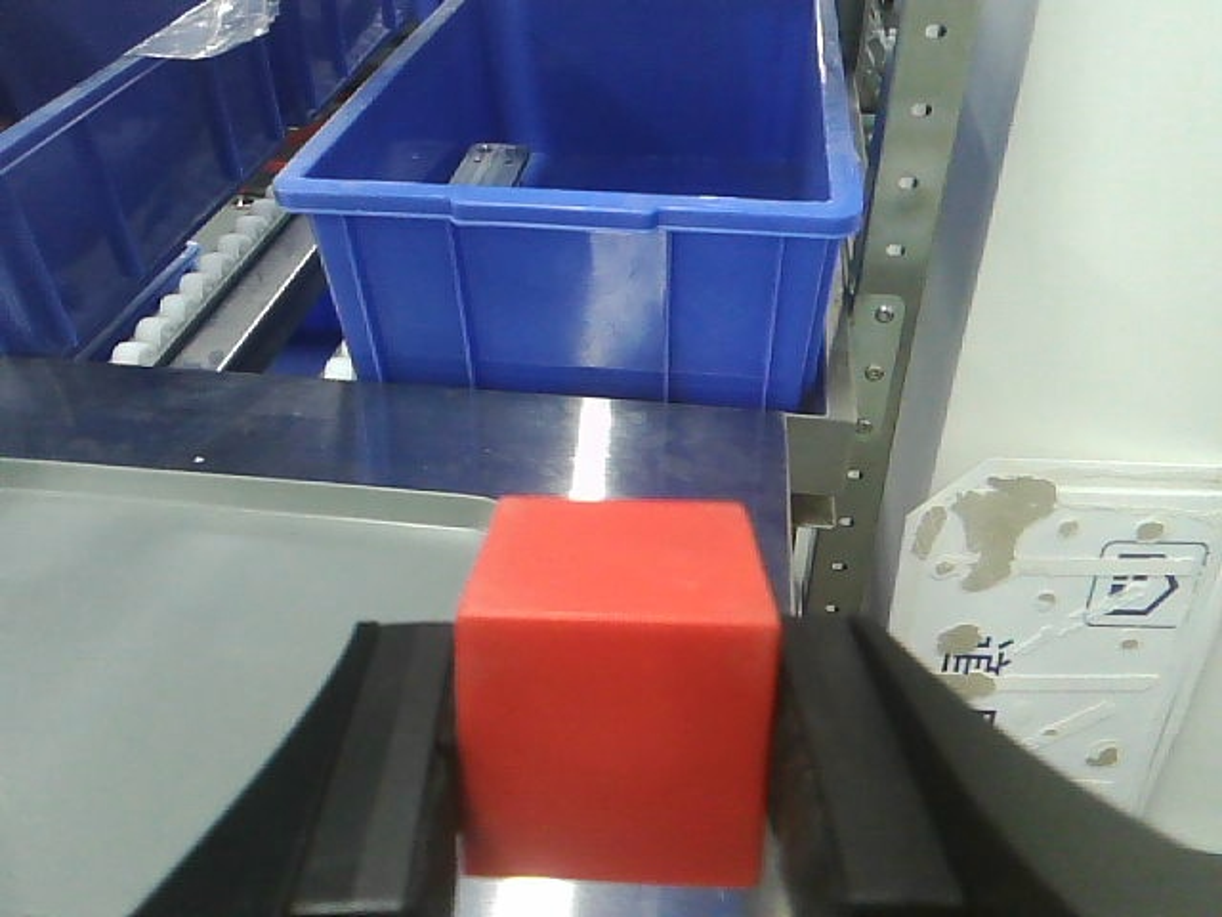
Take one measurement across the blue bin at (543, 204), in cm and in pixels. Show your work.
Actual span ≈ 33.2 cm
Endpoints: (283, 204), (860, 204)
Apparent span = 860 - 283 = 577 px
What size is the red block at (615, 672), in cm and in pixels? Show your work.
Actual span ≈ 4.3 cm
Endpoints: (608, 879), (622, 501)
Apparent span = √((622 - 608)² + (879 - 501)²) = 378 px
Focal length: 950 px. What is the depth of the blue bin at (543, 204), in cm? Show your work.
Depth = focal length · actual span / apparent span = 950 · 33.2 / 577 = 54.7 cm
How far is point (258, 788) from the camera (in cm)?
8.5
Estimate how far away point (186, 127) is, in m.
0.824
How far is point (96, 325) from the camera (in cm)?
72.8
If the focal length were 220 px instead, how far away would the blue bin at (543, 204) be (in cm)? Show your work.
Depth = focal length · actual span / apparent span = 220 · 33.2 / 577 = 12.7 cm
